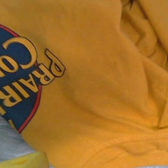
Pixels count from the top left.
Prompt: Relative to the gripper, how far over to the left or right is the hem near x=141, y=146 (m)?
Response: right 0.030 metres

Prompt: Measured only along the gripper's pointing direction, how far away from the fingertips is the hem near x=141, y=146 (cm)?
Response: around 11.0 centimetres

